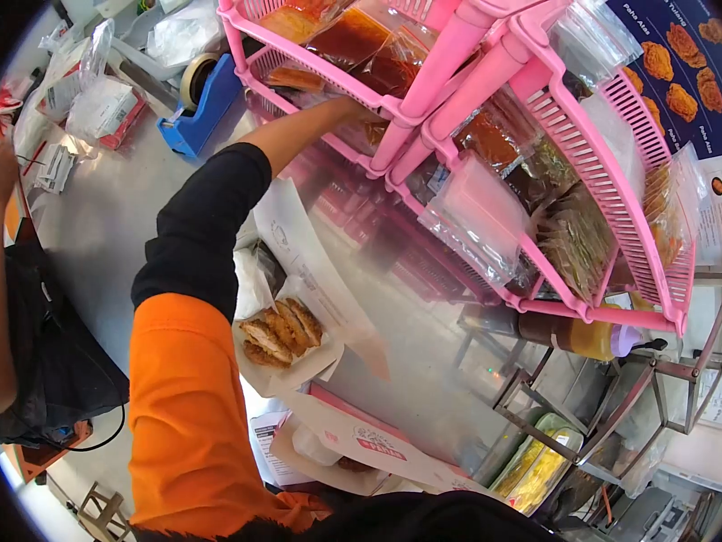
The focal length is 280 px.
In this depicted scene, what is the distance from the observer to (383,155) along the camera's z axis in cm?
30.4

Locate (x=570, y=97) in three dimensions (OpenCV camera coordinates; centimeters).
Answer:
(11.4, -9.7, 9.7)

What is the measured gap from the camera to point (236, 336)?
365mm

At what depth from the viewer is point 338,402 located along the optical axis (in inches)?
14.13

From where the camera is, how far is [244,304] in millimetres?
326

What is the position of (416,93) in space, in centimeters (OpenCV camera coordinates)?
(4.2, -13.9, 18.2)

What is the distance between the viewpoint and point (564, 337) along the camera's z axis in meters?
0.324

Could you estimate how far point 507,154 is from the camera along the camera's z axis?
263 millimetres

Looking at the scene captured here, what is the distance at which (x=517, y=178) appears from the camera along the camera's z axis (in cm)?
27.5

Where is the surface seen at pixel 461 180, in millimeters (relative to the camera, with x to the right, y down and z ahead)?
(84, -77, 214)

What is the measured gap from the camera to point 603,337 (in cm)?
25.4

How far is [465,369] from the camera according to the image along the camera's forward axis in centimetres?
144.5
